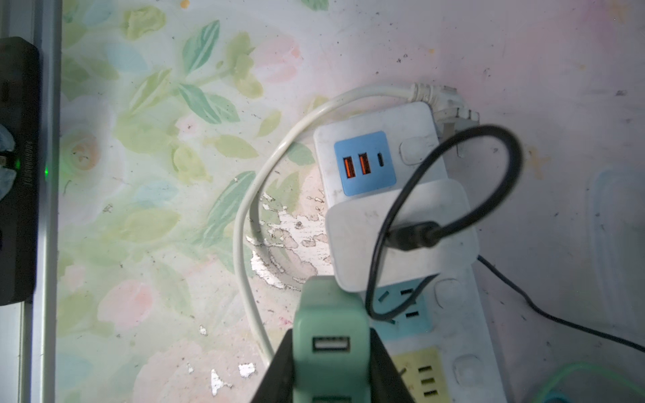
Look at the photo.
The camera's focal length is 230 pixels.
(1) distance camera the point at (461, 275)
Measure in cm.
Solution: approx. 14 cm
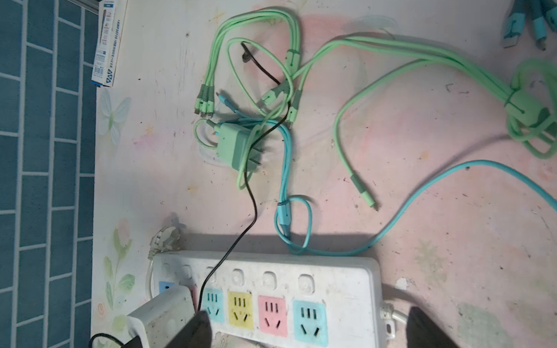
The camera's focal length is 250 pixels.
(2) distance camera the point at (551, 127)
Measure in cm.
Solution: approx. 14 cm
